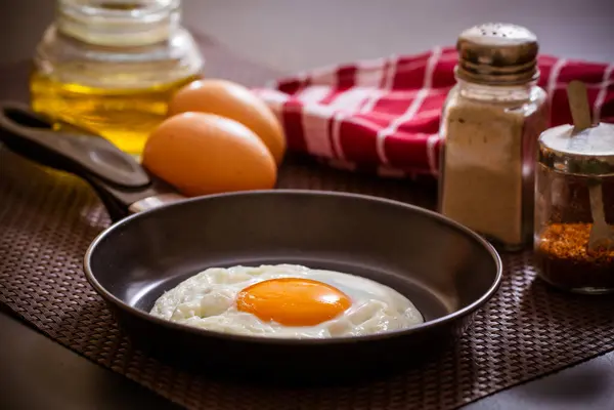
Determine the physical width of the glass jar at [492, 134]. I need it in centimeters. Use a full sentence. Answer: A grasp on the glass jar at [492, 134] requires a jaw opening of about 3.9 cm.
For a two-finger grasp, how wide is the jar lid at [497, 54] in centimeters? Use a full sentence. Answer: The width across the jar lid at [497, 54] works out to 3.1 cm.
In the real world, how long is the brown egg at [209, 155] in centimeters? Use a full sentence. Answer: At full length, the brown egg at [209, 155] measures close to 5.7 cm.
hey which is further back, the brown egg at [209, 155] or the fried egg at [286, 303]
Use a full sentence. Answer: Of the brown egg at [209, 155] and the fried egg at [286, 303], the one sitting further away is the brown egg.
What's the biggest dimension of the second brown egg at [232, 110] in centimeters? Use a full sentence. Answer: The object referred to as the second brown egg at [232, 110] is roughly 5.1 cm long.
